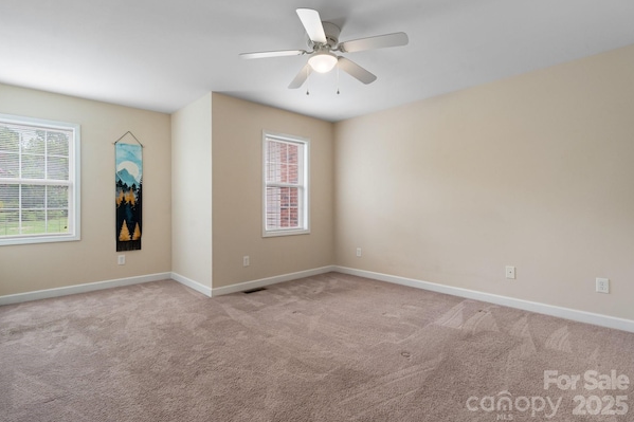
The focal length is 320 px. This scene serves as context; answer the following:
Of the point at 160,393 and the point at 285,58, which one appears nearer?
the point at 160,393

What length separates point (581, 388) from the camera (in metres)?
2.04

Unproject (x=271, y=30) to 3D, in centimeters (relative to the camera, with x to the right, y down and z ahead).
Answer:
(-36, -143, 254)

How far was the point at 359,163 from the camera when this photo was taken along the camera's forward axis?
5.10 meters

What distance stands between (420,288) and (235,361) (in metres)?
2.79

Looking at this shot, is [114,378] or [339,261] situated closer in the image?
[114,378]

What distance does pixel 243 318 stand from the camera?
323 centimetres

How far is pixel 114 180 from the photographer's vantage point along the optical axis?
4.36m

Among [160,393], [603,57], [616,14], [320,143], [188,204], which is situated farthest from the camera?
[320,143]

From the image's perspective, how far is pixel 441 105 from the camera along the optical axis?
13.5ft

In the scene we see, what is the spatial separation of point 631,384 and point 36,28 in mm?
4845

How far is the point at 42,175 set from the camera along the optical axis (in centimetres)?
390

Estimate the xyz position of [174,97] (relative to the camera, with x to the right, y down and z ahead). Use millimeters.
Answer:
(-1828, -1451, 4118)

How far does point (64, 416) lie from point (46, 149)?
3.44 m

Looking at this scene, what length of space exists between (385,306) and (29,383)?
3036mm

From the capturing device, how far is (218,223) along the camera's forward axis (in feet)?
13.2

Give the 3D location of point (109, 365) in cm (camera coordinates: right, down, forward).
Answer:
(-147, 110, 231)

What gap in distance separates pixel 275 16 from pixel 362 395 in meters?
2.63

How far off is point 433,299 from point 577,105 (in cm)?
246

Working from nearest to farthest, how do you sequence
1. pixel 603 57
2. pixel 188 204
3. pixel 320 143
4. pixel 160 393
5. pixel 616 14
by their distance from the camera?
1. pixel 160 393
2. pixel 616 14
3. pixel 603 57
4. pixel 188 204
5. pixel 320 143

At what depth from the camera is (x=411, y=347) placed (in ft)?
8.55

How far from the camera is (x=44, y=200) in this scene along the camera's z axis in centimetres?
392

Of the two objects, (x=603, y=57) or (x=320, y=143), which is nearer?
(x=603, y=57)
